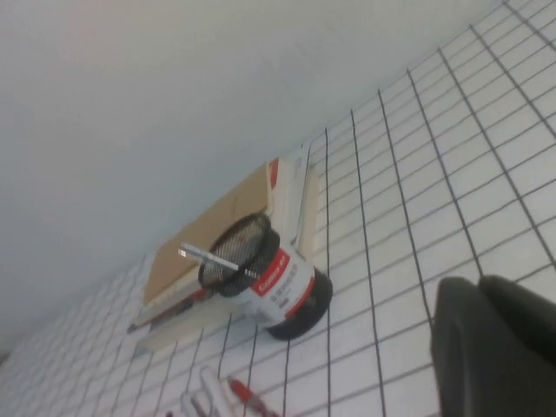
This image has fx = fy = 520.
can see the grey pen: Yes
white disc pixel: Not in frame
